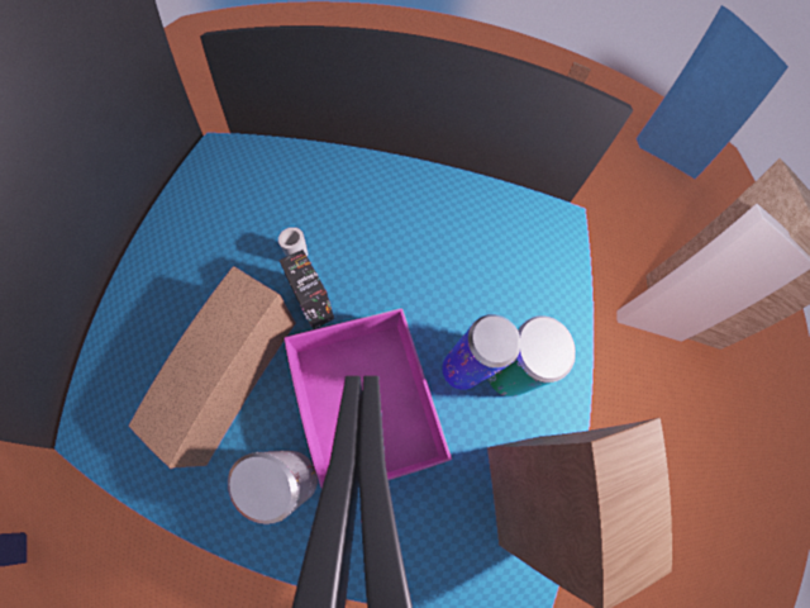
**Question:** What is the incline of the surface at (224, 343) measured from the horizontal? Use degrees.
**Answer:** approx. 0°

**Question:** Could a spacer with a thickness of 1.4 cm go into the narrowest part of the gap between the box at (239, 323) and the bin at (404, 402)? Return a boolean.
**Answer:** true

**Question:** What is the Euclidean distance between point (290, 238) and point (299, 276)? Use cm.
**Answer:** approx. 10.9 cm

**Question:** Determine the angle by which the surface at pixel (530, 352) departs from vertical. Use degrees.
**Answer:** approx. 90°

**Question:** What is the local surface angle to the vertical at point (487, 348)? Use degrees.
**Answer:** approx. 90°

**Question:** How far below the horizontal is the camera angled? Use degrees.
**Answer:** approx. 66°

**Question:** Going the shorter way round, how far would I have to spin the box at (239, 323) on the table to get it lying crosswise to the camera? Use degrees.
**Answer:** approx. 62°

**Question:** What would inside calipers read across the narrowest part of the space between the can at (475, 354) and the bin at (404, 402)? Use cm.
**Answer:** approx. 3.4 cm

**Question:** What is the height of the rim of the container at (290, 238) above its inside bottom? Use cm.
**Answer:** approx. 4.2 cm

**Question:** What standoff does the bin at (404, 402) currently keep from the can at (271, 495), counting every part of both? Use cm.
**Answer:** approx. 0.9 cm

